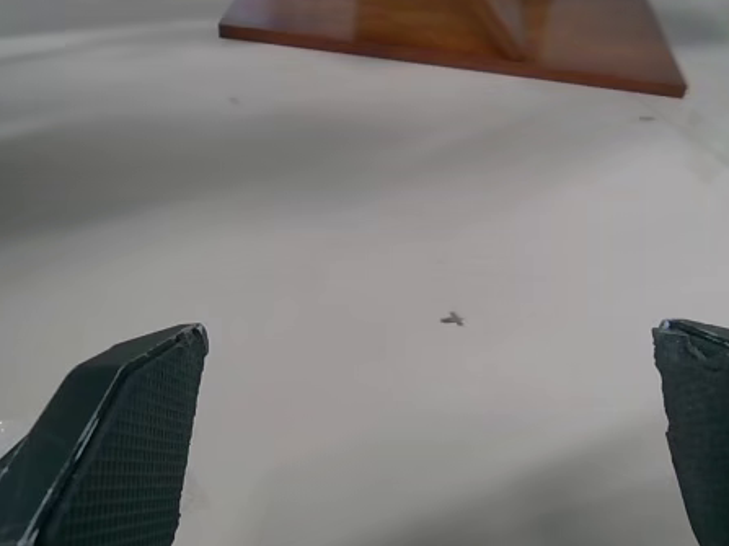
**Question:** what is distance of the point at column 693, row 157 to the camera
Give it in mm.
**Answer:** 343 mm.

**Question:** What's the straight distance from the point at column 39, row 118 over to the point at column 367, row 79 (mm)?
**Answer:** 176 mm.

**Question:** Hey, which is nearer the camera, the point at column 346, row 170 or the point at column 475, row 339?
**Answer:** The point at column 475, row 339.

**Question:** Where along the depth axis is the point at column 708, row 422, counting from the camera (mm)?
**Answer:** 81 mm.

